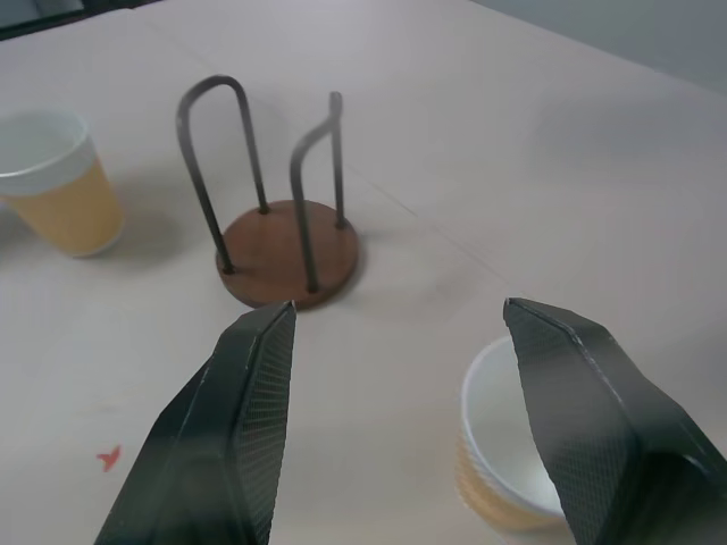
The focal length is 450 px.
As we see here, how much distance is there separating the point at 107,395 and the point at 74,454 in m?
0.035

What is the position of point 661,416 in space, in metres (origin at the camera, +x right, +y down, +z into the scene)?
(0.042, 0.020, 0.062)

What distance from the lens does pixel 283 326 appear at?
89 millimetres

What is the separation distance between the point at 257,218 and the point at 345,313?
11.1 cm

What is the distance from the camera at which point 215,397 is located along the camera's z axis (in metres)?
0.066

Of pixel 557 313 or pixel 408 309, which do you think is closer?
pixel 557 313

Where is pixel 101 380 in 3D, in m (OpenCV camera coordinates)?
(-0.155, 0.065, 0.269)

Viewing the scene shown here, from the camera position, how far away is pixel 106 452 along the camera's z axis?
241mm

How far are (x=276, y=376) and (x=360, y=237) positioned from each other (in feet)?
0.871

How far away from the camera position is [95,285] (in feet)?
1.042

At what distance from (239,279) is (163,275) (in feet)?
0.192

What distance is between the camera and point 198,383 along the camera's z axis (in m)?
0.069

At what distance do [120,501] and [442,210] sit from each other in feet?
1.089

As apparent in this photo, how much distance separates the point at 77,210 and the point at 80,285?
0.053 m

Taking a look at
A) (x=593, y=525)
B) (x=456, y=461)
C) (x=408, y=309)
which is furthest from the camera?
(x=408, y=309)

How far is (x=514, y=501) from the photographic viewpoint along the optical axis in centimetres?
16.9

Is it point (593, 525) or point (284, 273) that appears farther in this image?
point (284, 273)

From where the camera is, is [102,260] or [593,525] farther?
[102,260]

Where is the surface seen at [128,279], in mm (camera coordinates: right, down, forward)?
(-165, 5, 320)

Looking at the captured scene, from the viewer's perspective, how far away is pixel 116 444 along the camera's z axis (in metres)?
0.244

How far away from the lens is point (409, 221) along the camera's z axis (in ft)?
1.164

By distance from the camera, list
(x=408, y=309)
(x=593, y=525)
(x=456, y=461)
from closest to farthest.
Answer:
(x=593, y=525) → (x=456, y=461) → (x=408, y=309)

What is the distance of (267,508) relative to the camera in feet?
0.237
